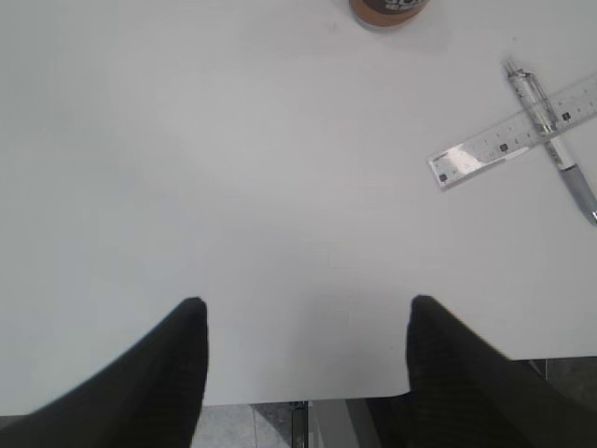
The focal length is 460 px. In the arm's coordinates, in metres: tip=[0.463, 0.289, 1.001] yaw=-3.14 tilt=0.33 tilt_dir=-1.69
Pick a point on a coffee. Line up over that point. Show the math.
Coffee: pixel (376, 13)
Where the gripper would land: (290, 238)
Offset right in the picture ≈ 0.056 m
Offset up in the picture ≈ 0.158 m
Picture right, in the arm's axes = (cos(yaw), sin(yaw)) = (cos(-3.14), sin(-3.14)) = (-1.000, -0.002)
Picture up, in the arm's axes = (-sin(yaw), cos(yaw)) = (0.002, -1.000)
Move = offset right × picture right + offset up × picture up = 0.056 × (-1.000, -0.002) + 0.158 × (0.002, -1.000) = (-0.056, -0.158) m
Target = tip + move = (0.463, 0.289) + (-0.056, -0.158) = (0.407, 0.131) m
Distance to move = √((-0.056)² + (-0.158)²) = 0.168 m
Lined up before moving (within 0.02 m)? 0.168 ≥ 0.02, so no
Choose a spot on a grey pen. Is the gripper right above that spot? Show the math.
Grey pen: pixel (535, 103)
Where the gripper would land: (290, 238)
Offset right in the picture ≈ 0.183 m
Offset up in the picture ≈ 0.104 m
Picture right, in the arm's axes = (cos(yaw), sin(yaw)) = (cos(-3.14), sin(-3.14)) = (-1.000, -0.002)
Picture up, in the arm's axes = (-sin(yaw), cos(yaw)) = (0.002, -1.000)
Move = offset right × picture right + offset up × picture up = 0.183 × (-1.000, -0.002) + 0.104 × (0.002, -1.000) = (-0.183, -0.104) m
Target = tip + move = (0.463, 0.289) + (-0.183, -0.104) = (0.280, 0.185) m
Distance to move = √((-0.183)² + (-0.104)²) = 0.210 m
Lined up (within 0.02 m)? 0.210 ≥ 0.02, so no
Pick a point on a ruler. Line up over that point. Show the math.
Ruler: pixel (506, 140)
Where the gripper would land: (290, 238)
Offset right in the picture ≈ 0.164 m
Offset up in the picture ≈ 0.076 m
Picture right, in the arm's axes = (cos(yaw), sin(yaw)) = (cos(-3.14), sin(-3.14)) = (-1.000, -0.002)
Picture up, in the arm's axes = (-sin(yaw), cos(yaw)) = (0.002, -1.000)
Move = offset right × picture right + offset up × picture up = 0.164 × (-1.000, -0.002) + 0.076 × (0.002, -1.000) = (-0.164, -0.076) m
Target = tip + move = (0.463, 0.289) + (-0.164, -0.076) = (0.299, 0.213) m
Distance to move = √((-0.164)² + (-0.076)²) = 0.181 m
Lined up before moving (within 0.02 m)? 0.181 ≥ 0.02, so no
